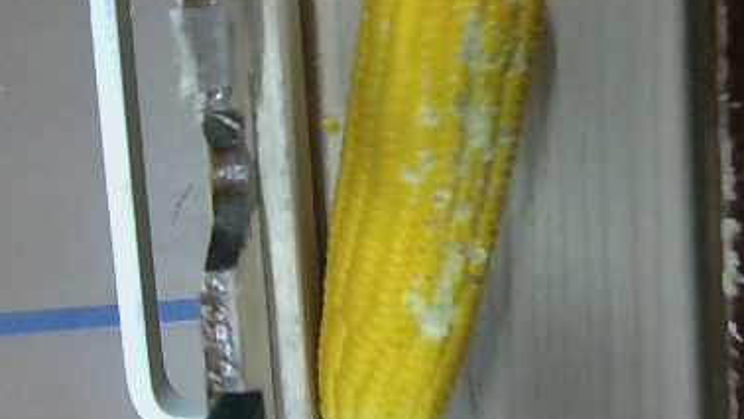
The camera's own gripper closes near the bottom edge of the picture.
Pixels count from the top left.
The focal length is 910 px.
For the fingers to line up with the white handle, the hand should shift 90 millimeters left.
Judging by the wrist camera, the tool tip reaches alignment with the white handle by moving down.
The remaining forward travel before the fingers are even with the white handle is 99 millimeters.
